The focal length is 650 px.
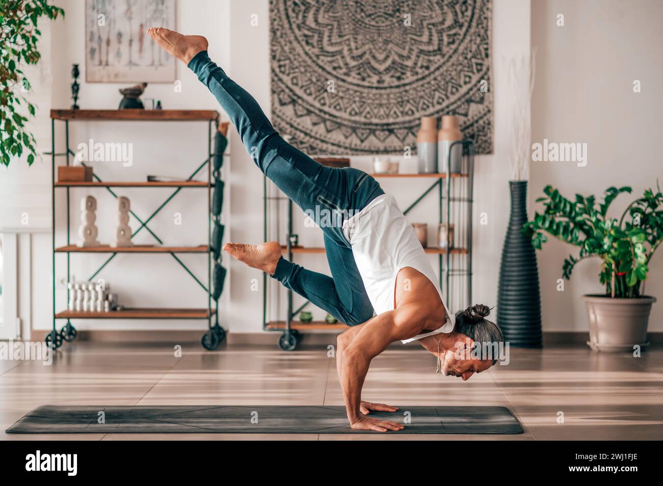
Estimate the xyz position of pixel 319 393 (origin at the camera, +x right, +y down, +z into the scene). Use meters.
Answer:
(-0.07, 0.84, 3.62)

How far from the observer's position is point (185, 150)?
511cm

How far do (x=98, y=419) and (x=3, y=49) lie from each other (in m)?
3.02

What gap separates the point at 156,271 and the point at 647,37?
4230 mm

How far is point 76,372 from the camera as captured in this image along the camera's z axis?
413 cm

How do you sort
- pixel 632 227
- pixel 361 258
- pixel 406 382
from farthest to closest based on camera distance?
pixel 632 227 → pixel 406 382 → pixel 361 258

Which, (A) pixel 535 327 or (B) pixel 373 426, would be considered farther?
(A) pixel 535 327

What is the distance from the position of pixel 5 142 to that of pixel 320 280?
2.58 m

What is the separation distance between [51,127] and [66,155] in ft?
0.90

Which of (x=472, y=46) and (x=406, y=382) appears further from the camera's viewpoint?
(x=472, y=46)

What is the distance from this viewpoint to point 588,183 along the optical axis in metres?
5.08

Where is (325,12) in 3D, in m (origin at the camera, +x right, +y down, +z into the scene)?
(-0.05, -1.75, 4.95)

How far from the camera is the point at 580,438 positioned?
2.85 m

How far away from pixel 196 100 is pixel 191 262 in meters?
1.28

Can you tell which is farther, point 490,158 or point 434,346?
point 490,158

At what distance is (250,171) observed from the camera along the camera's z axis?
16.5 ft

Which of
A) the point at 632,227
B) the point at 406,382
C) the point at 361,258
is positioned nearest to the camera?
the point at 361,258

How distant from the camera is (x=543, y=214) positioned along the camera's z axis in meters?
4.65

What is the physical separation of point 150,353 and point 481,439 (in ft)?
8.99

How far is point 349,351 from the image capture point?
2.70m

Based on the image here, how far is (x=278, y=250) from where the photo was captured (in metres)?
3.18

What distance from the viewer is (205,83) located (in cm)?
293

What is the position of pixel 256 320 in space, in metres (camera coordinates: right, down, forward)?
(-0.58, 0.60, 5.06)
